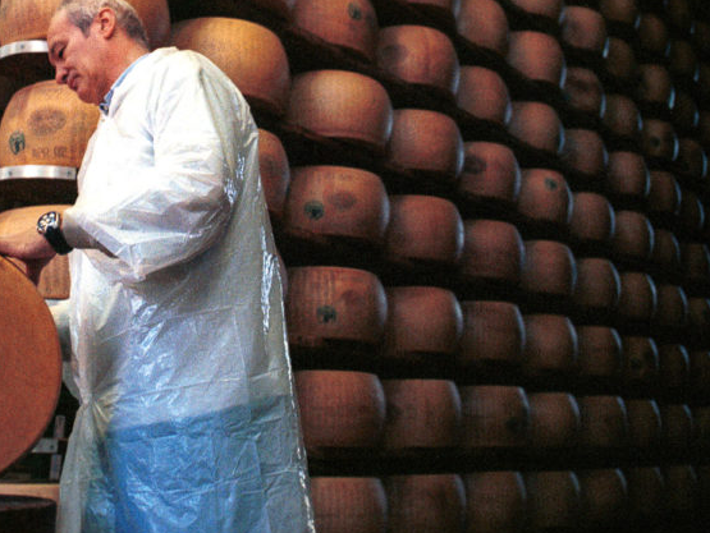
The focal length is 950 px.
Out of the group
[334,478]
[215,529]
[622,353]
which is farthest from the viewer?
[622,353]

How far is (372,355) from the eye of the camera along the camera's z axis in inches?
113

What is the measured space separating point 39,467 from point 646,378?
303cm

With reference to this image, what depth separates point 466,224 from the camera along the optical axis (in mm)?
3485

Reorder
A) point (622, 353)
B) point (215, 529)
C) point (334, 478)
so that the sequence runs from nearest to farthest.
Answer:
point (215, 529)
point (334, 478)
point (622, 353)

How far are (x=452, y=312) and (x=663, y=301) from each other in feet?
6.17

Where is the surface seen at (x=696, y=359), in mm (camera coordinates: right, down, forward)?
(1704, 464, 4823)

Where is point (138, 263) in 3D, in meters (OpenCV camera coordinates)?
(-0.28, 0.00, 1.24)

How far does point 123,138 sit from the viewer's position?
4.60ft

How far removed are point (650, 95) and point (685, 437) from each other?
167cm

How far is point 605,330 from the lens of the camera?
4053mm

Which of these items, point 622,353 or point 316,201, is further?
point 622,353

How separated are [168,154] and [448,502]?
6.45 feet

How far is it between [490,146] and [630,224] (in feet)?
3.71

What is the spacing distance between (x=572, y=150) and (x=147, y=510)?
3.26 metres

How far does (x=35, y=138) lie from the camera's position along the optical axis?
6.95ft

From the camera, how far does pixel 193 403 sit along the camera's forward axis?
1287mm

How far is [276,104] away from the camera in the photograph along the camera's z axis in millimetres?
2578

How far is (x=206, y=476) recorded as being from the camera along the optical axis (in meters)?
1.26

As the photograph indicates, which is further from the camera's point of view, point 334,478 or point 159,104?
point 334,478

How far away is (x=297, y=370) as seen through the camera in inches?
109

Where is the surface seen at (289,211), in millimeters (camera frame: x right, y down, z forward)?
(-190, -160, 2754)

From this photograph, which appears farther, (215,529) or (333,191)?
(333,191)
